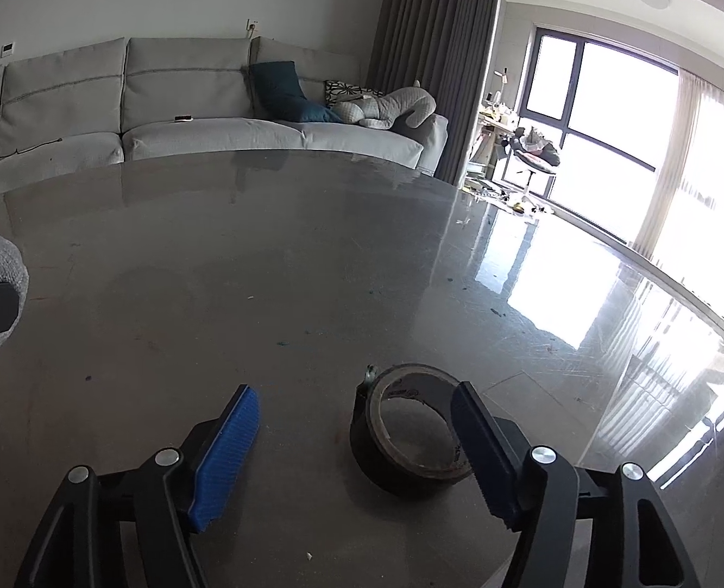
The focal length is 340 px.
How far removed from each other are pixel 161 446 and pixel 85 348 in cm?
7.6

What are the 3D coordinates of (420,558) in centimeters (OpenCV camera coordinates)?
(2.0, 8.7, 8.4)

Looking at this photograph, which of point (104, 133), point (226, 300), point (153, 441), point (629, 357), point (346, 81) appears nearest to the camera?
point (153, 441)

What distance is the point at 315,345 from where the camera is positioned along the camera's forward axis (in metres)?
0.165

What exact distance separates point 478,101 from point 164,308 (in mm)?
2183

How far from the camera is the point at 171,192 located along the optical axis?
1.071ft

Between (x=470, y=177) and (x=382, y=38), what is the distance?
5.548ft

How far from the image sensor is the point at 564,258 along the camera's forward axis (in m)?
0.393

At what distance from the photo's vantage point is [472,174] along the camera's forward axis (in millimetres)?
3279

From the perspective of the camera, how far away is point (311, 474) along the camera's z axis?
4.14 inches

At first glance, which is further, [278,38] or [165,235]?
[278,38]

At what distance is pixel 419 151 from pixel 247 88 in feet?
3.426

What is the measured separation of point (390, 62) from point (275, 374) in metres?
2.662

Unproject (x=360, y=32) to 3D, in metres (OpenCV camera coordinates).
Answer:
(0.003, -2.053, 2.021)

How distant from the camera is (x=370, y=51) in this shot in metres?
2.161

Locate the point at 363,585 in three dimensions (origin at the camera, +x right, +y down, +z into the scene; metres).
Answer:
(0.001, 0.089, 0.074)

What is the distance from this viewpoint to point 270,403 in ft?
0.423

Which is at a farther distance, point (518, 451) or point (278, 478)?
point (278, 478)

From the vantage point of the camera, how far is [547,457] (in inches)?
2.64

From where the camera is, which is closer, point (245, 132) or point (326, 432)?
point (326, 432)

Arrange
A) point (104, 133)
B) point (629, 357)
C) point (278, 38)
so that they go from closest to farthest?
point (629, 357) → point (104, 133) → point (278, 38)

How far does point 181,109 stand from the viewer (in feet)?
4.363

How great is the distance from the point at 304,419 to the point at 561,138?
13.204 ft
